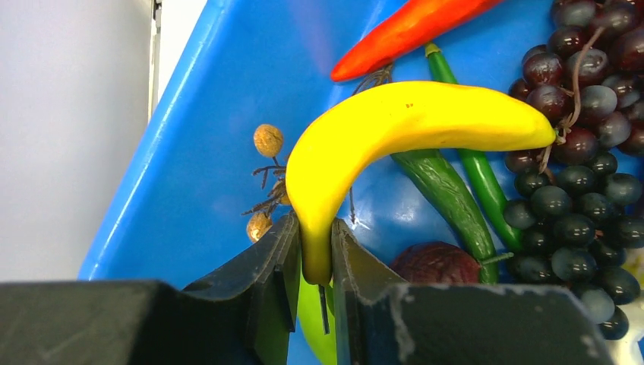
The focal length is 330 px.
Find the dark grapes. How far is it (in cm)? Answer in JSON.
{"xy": [585, 190], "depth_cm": 18.2}
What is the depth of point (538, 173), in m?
0.197
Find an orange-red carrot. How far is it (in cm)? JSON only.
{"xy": [402, 30], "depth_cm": 22.6}
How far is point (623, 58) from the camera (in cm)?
16.8
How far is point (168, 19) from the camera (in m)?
0.349
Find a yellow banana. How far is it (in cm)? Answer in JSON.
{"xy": [395, 125], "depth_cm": 14.2}
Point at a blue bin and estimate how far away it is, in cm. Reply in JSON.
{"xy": [205, 152], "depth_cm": 19.1}
